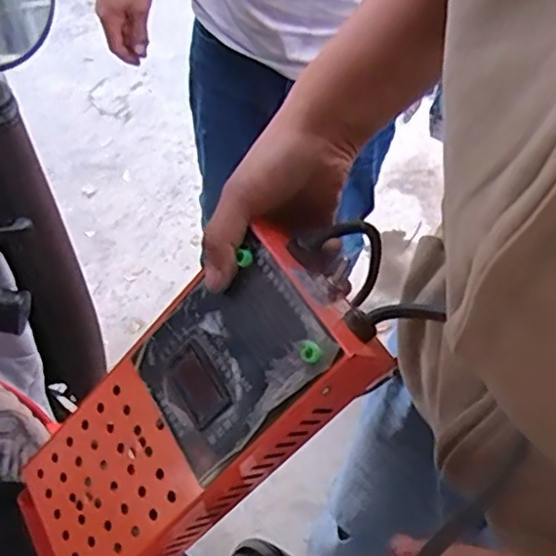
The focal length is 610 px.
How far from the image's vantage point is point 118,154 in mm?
2109

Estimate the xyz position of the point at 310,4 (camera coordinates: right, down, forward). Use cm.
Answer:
(4.1, -33.7, 77.3)

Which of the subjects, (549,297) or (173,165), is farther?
(173,165)

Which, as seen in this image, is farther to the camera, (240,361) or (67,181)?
(67,181)

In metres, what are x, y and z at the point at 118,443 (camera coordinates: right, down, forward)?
(-0.100, 0.104, 0.381)

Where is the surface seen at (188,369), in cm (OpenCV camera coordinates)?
(-5.3, 5.5, 36.2)

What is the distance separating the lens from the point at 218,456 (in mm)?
336

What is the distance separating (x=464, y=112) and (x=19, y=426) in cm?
44.9

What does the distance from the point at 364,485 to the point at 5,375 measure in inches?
15.55

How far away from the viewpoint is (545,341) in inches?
7.44

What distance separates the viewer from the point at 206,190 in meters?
1.106

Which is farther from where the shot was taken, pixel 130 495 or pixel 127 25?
pixel 127 25

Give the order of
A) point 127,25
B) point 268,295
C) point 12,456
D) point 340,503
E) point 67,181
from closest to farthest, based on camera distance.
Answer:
point 268,295
point 12,456
point 340,503
point 127,25
point 67,181

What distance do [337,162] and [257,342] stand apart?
0.415 ft

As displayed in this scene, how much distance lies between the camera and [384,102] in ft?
1.276

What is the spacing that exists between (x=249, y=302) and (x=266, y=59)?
2.136ft

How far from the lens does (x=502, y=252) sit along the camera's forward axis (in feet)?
0.616

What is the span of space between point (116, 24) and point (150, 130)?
129.7 centimetres

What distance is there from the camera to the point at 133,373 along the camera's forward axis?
384 millimetres

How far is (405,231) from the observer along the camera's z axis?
187.9 centimetres

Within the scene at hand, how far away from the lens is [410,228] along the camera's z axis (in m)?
1.886

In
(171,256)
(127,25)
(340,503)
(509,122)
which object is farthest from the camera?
(171,256)

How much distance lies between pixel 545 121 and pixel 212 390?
0.233m
